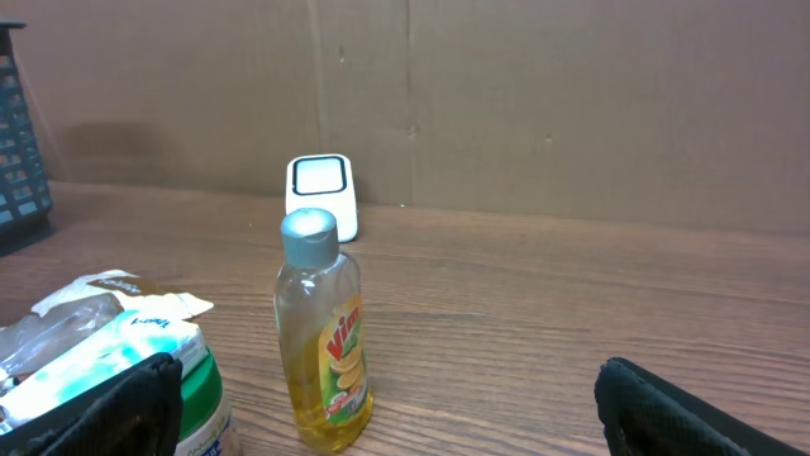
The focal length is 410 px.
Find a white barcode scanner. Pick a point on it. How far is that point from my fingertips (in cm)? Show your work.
Where the fingertips would meet: at (400, 376), depth ~ 9.5 cm
White barcode scanner: at (319, 172), depth ~ 57.1 cm
Ahead = object depth - fingertip depth = 57.1 - 9.5 = 47.6 cm
Right of the fingertips ~ -11.3 cm
Down from the fingertips ~ -10.9 cm
Total distance = sqrt(ahead**2 + right**2 + down**2) = sqrt(47.6**2 + (-11.3)**2 + (-10.9)**2) = 50.1 cm
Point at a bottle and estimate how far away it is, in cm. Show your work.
Position in the image: (319, 305)
Opposite edges: (278, 334), (362, 325)
Size in the image = sqrt((362 - 278)**2 + (334 - 325)**2) = 84 px
Actual size ~ 5.0 cm
Distance = focal length * actual size / size in the image = 410 * 5.0 / 84 = 24.4 cm
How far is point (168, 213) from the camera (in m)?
0.661
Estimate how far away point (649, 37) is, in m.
0.481
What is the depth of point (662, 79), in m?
0.495
